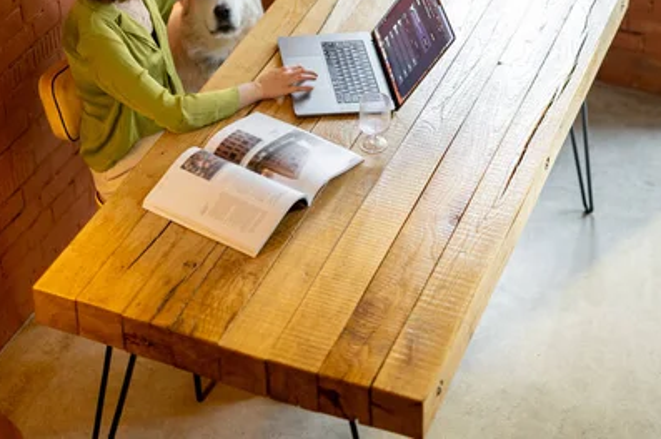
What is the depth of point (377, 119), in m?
2.902
